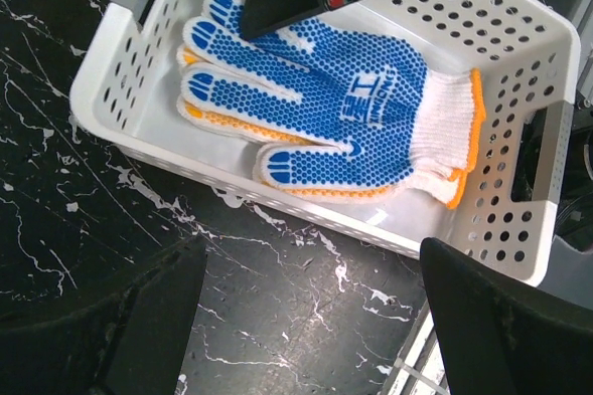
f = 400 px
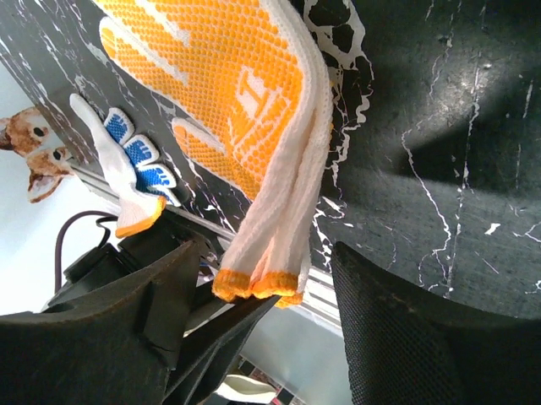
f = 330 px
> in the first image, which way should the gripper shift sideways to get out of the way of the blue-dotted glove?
left
